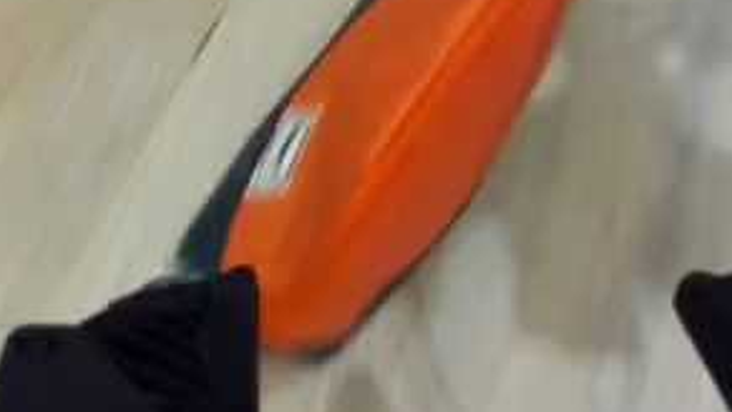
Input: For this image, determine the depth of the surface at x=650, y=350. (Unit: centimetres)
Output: 44.1 centimetres.
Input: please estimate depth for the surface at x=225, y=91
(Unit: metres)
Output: Depth: 0.397 metres.
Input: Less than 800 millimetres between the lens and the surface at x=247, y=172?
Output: Yes
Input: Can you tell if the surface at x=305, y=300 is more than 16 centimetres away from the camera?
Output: Yes
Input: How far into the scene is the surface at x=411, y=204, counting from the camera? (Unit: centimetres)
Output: Close to 33.2 centimetres.
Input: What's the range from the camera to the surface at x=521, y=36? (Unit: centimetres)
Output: It's roughly 36.5 centimetres from the lens.
